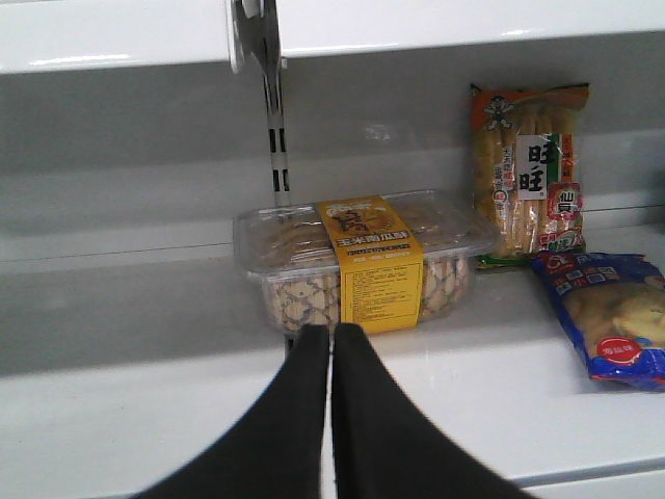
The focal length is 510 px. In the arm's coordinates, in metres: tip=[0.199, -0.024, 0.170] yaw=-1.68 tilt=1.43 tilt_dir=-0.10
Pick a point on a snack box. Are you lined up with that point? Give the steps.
Snack box: pixel (364, 260)
Where the gripper would land if lowered vertically: below the picture
Offset right in the picture: about 0.023 m
Offset up in the picture: about 0.276 m
Picture right, in the arm's axes = (cos(yaw), sin(yaw)) = (cos(-1.68), sin(-1.68)) = (-0.109, -0.994)
Picture up, in the arm's axes = (-sin(yaw), cos(yaw)) = (0.994, -0.109)
Move = offset right * picture right + offset up * picture up = 0.023 * (-0.109, -0.994) + 0.276 * (0.994, -0.109) = (0.272, -0.053) m
New position = tip + move = (0.199, -0.024) + (0.272, -0.053) = (0.471, -0.077) m
Distance to move = sqrt(0.272^2 + (-0.053)^2) = 0.277 m
Lined up (within 0.02 m)? 0.277 >= 0.02, so no
